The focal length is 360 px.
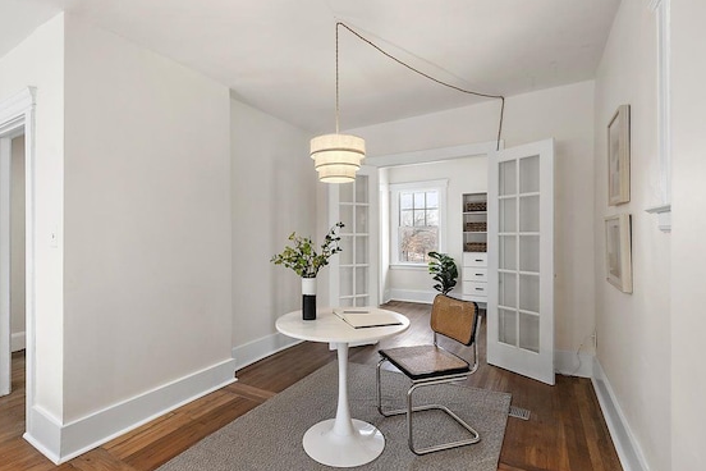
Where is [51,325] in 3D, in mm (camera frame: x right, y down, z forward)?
(-1789, 535, 2056)

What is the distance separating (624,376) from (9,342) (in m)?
4.40

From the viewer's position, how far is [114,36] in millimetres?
2270

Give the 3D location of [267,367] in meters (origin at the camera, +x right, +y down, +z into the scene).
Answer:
(-0.82, 1.27, 3.43)

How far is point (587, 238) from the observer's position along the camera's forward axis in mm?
3296

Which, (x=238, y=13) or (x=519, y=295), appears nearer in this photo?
(x=238, y=13)

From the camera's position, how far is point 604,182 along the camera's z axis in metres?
2.82

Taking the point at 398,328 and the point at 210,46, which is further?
the point at 210,46

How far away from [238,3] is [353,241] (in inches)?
108

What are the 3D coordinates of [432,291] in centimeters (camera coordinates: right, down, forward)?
(144, 102, 674)

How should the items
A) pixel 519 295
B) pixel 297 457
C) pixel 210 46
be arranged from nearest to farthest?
pixel 297 457, pixel 210 46, pixel 519 295

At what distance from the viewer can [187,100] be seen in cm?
276

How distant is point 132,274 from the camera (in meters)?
2.36

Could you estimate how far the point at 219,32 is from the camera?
7.67 feet

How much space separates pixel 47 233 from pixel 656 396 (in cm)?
323

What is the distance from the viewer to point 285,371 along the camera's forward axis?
3.33m

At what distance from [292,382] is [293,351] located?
0.85 meters

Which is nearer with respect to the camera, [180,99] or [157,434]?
[157,434]

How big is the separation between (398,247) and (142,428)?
17.9ft

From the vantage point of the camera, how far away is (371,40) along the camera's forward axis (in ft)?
8.22

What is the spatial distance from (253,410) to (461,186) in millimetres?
5215

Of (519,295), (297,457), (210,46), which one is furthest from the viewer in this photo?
(519,295)

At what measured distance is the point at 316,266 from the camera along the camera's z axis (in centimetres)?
237
